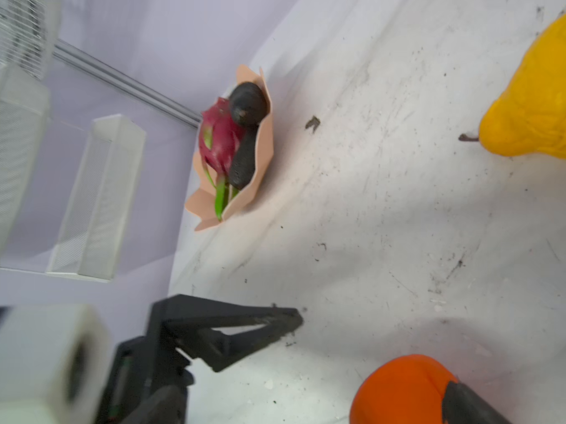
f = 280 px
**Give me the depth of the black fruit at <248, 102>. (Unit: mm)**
roughly 373 mm

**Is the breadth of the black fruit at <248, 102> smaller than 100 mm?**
yes

